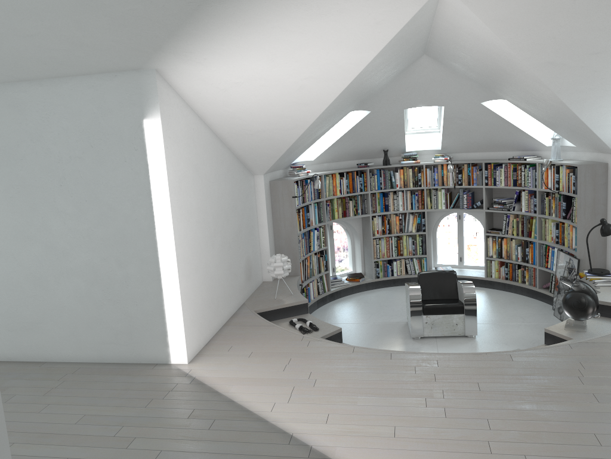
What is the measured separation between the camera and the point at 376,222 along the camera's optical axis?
8788 mm

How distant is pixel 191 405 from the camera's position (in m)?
4.06

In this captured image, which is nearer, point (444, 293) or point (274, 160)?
point (274, 160)

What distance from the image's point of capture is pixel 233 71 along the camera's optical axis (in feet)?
14.6

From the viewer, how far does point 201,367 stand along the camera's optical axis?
15.5ft

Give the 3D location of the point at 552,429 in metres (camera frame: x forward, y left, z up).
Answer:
(3.42, -1.60, -1.39)

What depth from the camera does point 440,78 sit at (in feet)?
23.2

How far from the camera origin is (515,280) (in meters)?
8.23

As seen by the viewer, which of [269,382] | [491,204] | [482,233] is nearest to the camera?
[269,382]

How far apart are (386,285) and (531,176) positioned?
114 inches

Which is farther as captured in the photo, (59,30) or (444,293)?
(444,293)

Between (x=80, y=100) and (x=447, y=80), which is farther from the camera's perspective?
(x=447, y=80)

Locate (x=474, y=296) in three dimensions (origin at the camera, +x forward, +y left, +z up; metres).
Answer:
(6.57, -2.10, -1.03)

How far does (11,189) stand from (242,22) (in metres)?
2.74

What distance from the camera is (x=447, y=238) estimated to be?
3205cm

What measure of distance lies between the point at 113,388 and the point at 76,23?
2.90m

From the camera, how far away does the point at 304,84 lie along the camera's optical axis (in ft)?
15.3

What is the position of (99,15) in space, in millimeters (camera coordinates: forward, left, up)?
(3718, 1445, 1388)

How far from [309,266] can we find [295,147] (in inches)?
85.6

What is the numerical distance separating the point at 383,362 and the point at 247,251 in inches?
105

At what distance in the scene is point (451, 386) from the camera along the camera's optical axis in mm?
4067

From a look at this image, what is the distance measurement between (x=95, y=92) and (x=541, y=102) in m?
4.41

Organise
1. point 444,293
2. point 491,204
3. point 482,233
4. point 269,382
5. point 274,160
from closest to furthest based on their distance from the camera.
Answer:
point 269,382 < point 274,160 < point 444,293 < point 491,204 < point 482,233
